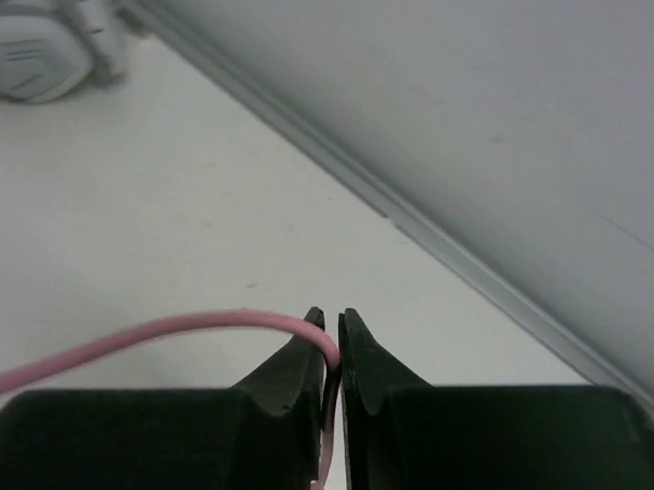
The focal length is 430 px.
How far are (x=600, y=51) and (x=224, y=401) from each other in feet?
1.42

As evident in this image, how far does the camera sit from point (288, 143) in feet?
1.84

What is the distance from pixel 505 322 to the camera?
1.711 ft

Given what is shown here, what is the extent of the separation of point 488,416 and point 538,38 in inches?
17.00

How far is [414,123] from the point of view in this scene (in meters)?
0.52

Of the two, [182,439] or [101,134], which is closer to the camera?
[182,439]

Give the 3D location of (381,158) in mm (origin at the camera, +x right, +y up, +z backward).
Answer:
(76, 119, -584)

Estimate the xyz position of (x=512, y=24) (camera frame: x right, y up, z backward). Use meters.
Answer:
(0.167, 0.199, -0.378)

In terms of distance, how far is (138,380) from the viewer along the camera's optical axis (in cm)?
40.0

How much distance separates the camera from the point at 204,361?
42.1cm

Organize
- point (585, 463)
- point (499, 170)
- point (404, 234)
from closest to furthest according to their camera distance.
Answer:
point (585, 463) → point (499, 170) → point (404, 234)

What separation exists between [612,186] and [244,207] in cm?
39.5

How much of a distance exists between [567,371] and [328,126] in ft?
1.47

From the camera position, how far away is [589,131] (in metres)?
0.40

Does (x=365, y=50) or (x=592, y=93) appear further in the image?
(x=365, y=50)

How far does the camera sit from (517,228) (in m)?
0.52

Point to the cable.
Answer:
(149, 335)

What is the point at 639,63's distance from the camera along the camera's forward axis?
1.108 ft
